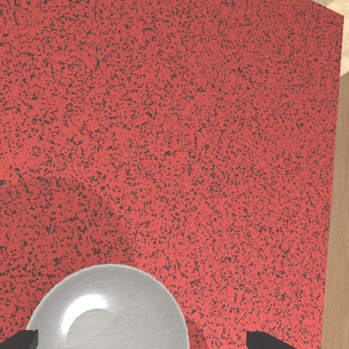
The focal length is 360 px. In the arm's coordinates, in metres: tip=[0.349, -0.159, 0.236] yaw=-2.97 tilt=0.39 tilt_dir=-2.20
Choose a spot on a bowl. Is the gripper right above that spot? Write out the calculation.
Bowl: pixel (107, 344)
Going straight down, the gripper lands at: (58, 291)
Error right in the picture ≈ 0.070 m
Error up in the picture ≈ -0.071 m
Picture right, in the arm's axes = (cos(yaw), sin(yaw)) = (cos(-2.97), sin(-2.97)) = (-0.985, -0.171)
Picture up, in the arm's axes = (-sin(yaw), cos(yaw)) = (0.171, -0.985)
Move = error right × picture right + error up × picture up = 0.070 × (-0.985, -0.171) + (-0.071) × (0.171, -0.985) = (-0.081, 0.058) m
Goal = tip + move = (0.349, -0.159) + (-0.081, 0.058) = (0.268, -0.101) m
Distance to move = √((-0.081)² + 0.058²) = 0.100 m
Lined up (within 0.02 m)? 0.100 ≥ 0.02, so no
